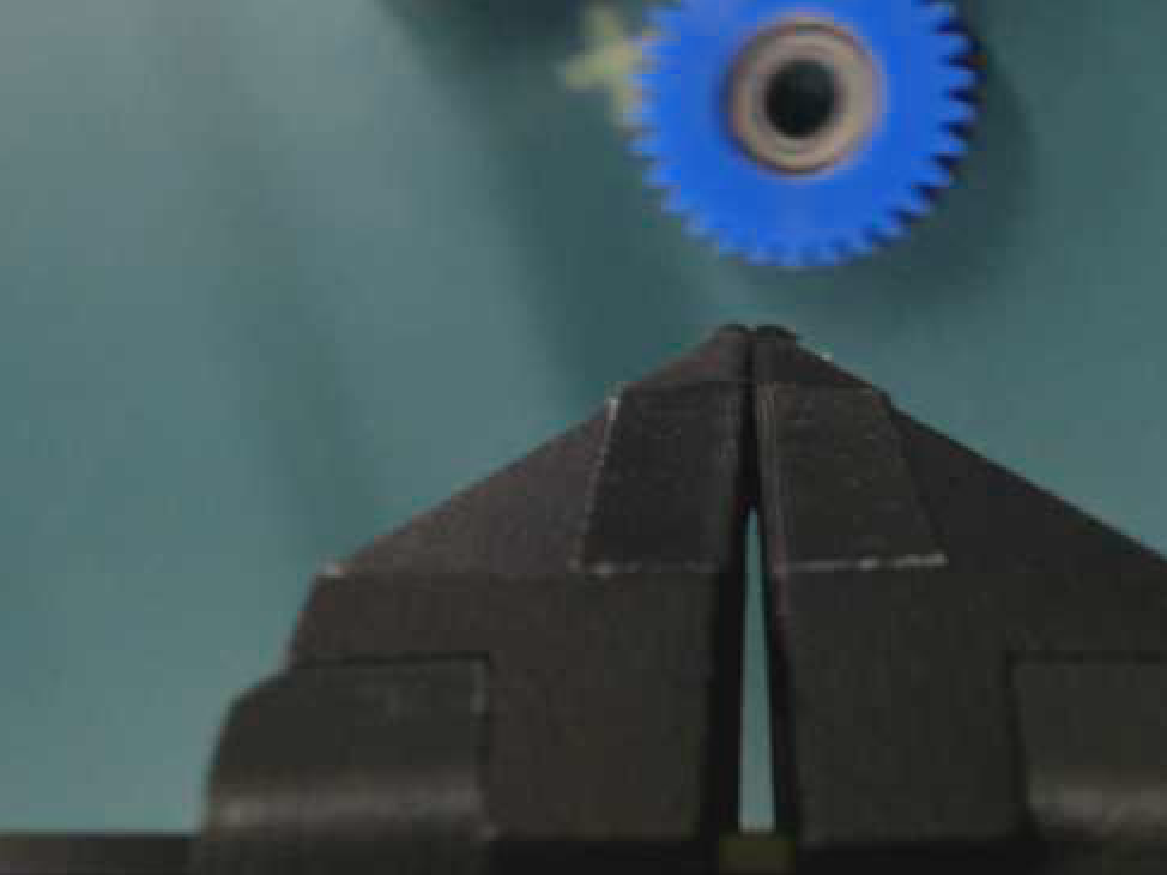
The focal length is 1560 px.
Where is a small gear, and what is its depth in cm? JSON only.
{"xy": [808, 82], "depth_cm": 29.5}
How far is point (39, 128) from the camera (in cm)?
32.8
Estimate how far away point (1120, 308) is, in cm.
29.4
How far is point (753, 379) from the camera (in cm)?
13.9
